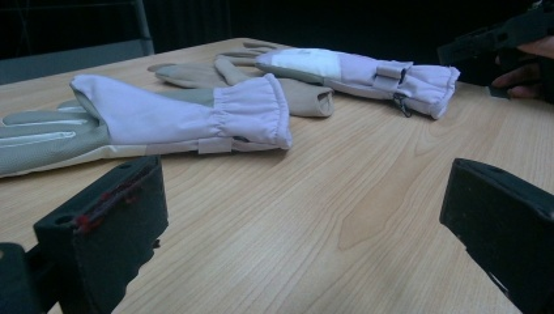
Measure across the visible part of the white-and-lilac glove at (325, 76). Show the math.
Physical size ≈ 22.7 cm
Endpoints: (257, 67), (451, 94)
Size in the image = √((451 - 257)² + (94 - 67)²) = 196 px
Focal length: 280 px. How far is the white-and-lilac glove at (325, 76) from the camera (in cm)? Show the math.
Depth = focal length × physical size / size in the image = 280 × 22.7 / 196 = 32.4 cm
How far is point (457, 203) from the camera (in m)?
0.08
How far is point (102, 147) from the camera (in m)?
0.22
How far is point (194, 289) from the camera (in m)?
0.14
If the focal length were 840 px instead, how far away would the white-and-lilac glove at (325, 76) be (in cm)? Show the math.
Depth = focal length × physical size / size in the image = 840 × 22.7 / 196 = 97.3 cm
